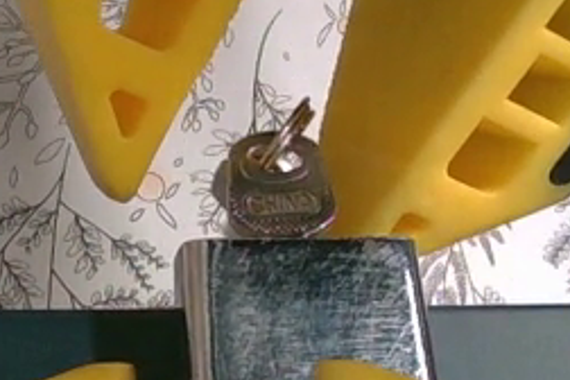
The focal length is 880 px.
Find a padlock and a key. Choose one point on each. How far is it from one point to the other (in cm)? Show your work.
Padlock: pixel (304, 329), depth: about 9.8 cm
Key: pixel (274, 182), depth: about 11.1 cm
Offset across the image: about 1.5 cm
Depth offset = 11.1 - 9.8 = 1.3 cm
Straight-line distance = sqrt(offset across the image^2 + depth offset^2) = sqrt(1.5^2 + 1.3^2) = 2.0 cm
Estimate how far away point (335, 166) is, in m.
0.14
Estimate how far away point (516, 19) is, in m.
0.12
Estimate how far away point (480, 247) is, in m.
0.26
